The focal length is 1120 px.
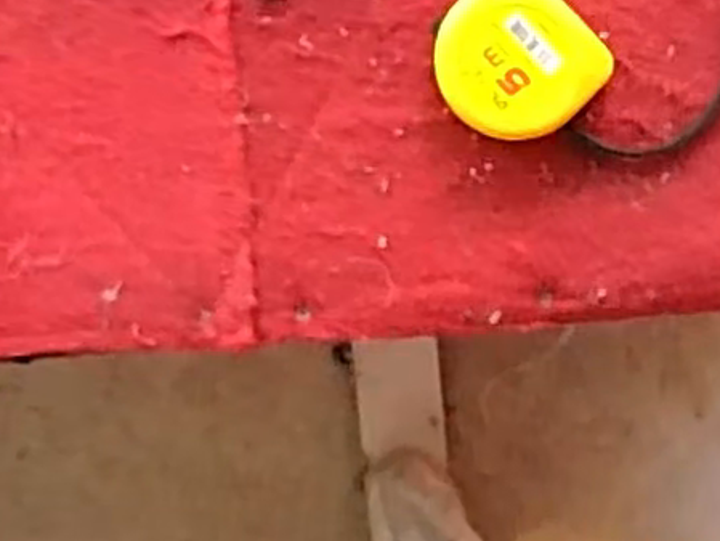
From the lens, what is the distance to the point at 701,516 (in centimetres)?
139.9

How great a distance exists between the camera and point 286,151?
0.50 metres

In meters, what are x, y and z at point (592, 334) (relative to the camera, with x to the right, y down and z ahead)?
(0.286, 0.080, 1.368)

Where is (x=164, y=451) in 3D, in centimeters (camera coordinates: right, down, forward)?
(-23.1, 21.4, 142.8)

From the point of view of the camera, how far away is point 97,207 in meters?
0.51

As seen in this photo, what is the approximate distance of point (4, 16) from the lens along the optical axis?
0.50 meters

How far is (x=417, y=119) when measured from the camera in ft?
1.62

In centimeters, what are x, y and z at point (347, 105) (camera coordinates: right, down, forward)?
(-0.6, -7.3, 49.4)

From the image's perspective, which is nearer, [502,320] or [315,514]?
[502,320]

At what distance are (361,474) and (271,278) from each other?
0.93m

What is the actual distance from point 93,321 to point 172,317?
34 millimetres

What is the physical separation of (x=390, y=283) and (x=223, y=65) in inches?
4.76

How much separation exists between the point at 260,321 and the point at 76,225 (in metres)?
0.09

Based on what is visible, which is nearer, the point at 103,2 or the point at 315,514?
the point at 103,2

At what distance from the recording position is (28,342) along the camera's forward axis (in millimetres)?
523

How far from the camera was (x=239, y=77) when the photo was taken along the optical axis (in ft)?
1.62

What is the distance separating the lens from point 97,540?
1.46m

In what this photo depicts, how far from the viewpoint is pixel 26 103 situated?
0.51 metres

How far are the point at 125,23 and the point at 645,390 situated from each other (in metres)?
1.02

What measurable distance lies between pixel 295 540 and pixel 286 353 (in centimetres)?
23.8

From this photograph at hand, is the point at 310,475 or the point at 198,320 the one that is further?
the point at 310,475
